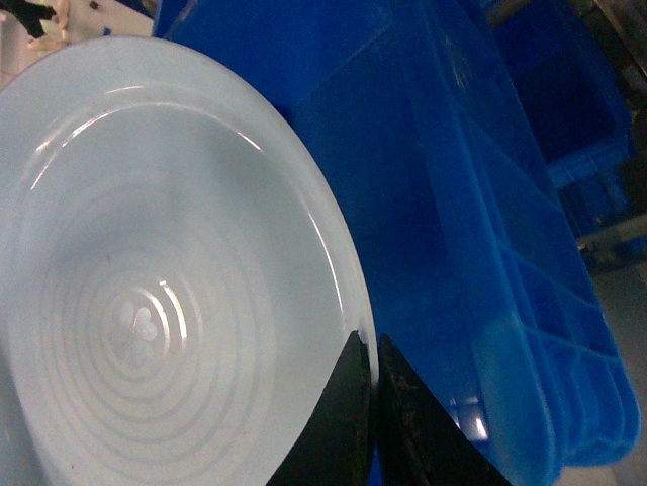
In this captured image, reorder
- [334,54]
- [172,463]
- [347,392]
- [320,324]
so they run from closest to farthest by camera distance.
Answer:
[347,392], [320,324], [172,463], [334,54]

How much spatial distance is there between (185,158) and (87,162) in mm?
40

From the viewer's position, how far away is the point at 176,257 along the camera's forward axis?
133 millimetres

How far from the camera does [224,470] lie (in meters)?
0.121

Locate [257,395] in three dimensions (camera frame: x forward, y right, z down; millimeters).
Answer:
(120, -22, 42)

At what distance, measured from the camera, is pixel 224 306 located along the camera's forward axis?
126 mm

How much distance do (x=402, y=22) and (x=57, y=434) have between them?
20.8 cm

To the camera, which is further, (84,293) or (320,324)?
(84,293)

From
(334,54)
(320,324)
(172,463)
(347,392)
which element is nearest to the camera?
(347,392)

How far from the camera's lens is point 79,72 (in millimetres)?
124

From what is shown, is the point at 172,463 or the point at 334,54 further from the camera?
the point at 334,54

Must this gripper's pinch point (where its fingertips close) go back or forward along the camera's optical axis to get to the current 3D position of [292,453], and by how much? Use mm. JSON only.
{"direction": "back", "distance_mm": 38}

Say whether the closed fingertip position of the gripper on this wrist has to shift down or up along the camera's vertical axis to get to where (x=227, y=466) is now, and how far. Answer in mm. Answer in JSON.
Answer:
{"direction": "down", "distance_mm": 41}

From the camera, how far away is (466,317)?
4.49 inches

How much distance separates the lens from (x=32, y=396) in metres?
0.147

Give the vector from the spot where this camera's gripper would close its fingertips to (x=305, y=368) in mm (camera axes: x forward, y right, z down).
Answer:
(9, -16, 9)

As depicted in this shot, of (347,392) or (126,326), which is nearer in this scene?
(347,392)

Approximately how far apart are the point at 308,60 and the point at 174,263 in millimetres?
385

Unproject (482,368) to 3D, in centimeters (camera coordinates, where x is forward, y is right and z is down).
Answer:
(11.2, 4.2, 3.2)

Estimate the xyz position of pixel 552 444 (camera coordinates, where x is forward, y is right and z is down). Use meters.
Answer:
(0.100, 0.055, 0.048)

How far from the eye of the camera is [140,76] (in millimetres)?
123

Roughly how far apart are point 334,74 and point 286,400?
42.7 cm

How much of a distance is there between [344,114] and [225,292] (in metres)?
0.326

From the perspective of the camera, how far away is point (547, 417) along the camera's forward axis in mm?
102

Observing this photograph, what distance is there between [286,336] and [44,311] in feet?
0.324

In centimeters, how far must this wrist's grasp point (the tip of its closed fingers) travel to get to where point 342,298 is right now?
1.3

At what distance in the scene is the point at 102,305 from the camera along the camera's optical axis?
143 mm
